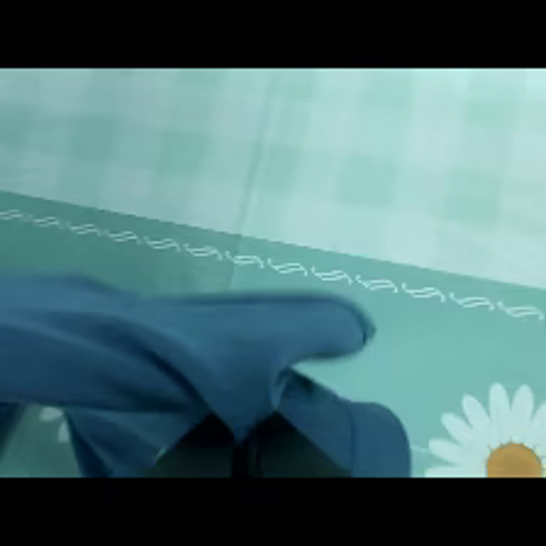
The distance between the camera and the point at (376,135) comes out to 46.0 cm.
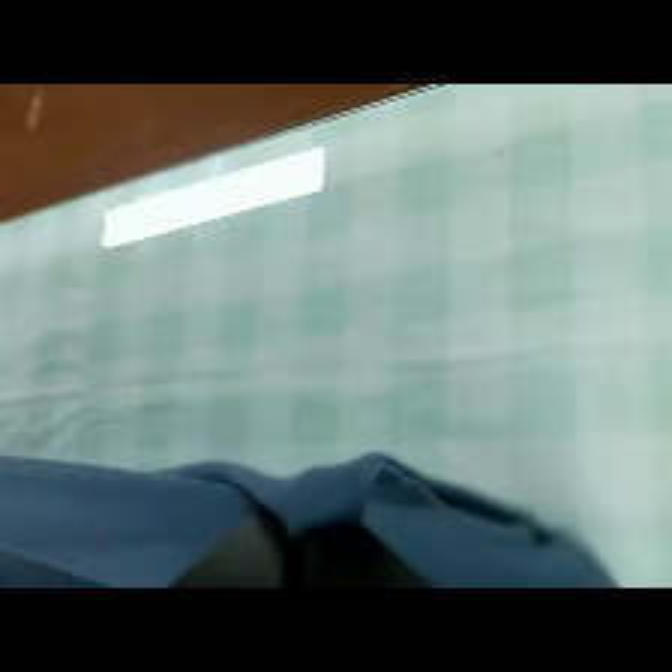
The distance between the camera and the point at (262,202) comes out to 55.8 cm.
